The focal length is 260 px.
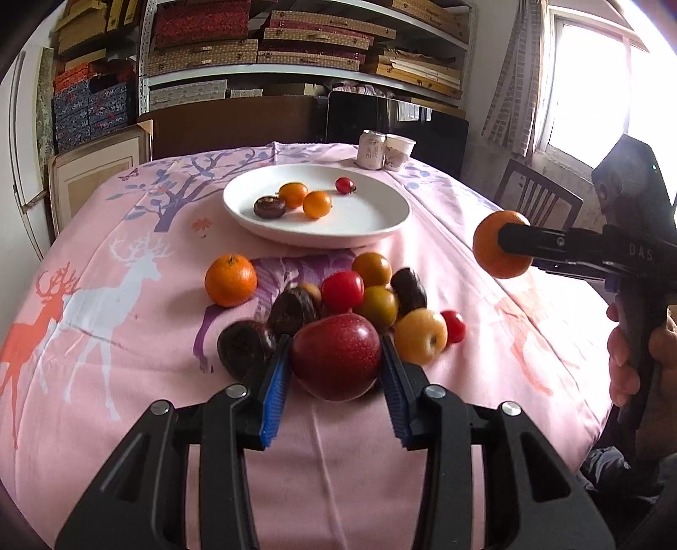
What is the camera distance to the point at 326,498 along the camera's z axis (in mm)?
107

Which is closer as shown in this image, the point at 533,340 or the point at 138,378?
the point at 138,378

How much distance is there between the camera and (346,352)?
102 millimetres

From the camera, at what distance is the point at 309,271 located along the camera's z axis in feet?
0.860

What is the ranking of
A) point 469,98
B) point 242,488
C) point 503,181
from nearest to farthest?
1. point 242,488
2. point 503,181
3. point 469,98

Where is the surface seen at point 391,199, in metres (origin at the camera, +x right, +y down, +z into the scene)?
(0.086, -0.120, 0.378)

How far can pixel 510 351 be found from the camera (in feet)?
0.648

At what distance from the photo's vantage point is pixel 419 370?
0.299 ft

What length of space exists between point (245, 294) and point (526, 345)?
27.2cm

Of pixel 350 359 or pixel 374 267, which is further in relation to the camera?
pixel 374 267

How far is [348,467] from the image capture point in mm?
124

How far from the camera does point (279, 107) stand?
1.044 meters

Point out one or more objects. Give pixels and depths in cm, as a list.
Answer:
- paper cup [397, 151]: 55.4 cm
- wooden chair [537, 194]: 73.8 cm
- red apple [336, 356]: 10.1 cm
- red cherry tomato [345, 185]: 40.0 cm
- drink can [370, 149]: 54.6 cm
- white plate [368, 211]: 37.5 cm

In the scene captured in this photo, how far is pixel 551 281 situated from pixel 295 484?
0.429 metres

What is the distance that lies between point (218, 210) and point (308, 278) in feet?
0.618

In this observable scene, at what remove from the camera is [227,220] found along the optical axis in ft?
1.042

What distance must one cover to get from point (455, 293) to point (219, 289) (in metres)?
0.233

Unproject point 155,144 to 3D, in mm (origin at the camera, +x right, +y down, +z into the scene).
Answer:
(-845, -630, 889)
